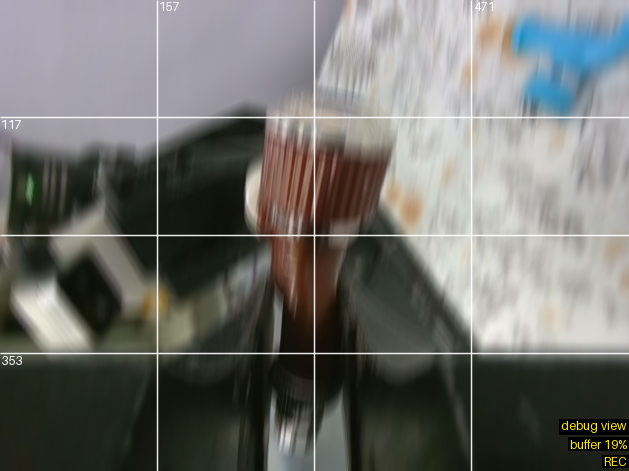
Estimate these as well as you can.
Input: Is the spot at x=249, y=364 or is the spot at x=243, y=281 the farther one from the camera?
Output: The spot at x=243, y=281
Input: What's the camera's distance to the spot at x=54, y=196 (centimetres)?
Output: 24.3 cm
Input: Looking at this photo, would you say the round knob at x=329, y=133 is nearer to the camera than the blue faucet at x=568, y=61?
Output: Yes
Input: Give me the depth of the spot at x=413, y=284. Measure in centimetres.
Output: 45.5 cm
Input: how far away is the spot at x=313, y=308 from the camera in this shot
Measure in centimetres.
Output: 11.7 cm
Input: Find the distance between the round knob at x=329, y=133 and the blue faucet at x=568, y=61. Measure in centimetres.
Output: 29.6 cm
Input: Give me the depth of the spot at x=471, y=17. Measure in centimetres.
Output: 40.1 cm
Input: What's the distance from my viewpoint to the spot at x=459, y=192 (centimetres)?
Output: 40.3 cm
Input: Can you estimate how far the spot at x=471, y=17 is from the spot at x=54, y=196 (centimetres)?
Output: 42.2 cm
